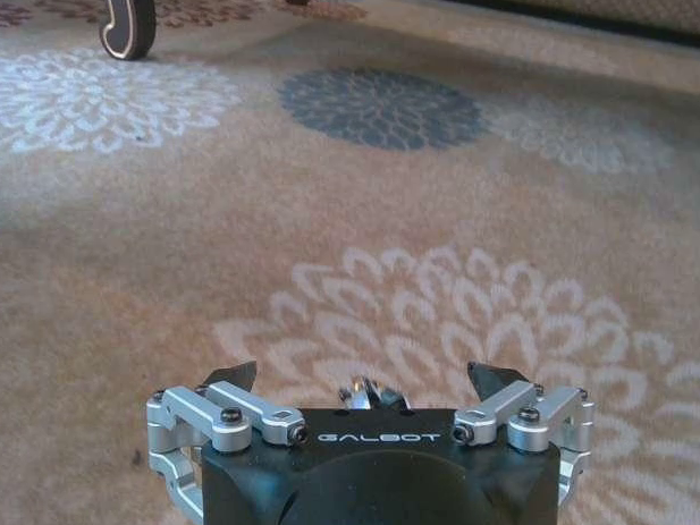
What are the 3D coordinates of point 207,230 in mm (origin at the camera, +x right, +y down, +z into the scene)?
(-150, -33, 464)

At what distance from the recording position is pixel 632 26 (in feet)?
4.935

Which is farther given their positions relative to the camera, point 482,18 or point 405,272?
point 482,18

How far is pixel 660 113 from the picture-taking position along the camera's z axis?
0.919 meters

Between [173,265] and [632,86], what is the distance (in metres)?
1.127

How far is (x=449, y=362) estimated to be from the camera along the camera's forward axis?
1.205 feet

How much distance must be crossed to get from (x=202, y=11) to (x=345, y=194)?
0.913m

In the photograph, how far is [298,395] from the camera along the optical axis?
0.327m

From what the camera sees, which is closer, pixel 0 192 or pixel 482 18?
pixel 0 192

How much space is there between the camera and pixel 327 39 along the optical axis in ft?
3.550

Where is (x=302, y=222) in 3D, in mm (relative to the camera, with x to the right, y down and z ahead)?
(-53, -44, 494)

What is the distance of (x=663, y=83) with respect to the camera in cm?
109.9

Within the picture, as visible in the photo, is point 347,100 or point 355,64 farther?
point 355,64

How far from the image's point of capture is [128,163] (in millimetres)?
549

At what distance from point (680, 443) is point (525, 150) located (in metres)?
0.491

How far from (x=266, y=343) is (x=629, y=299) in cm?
36.5

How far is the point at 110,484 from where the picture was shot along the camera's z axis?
26.4 centimetres
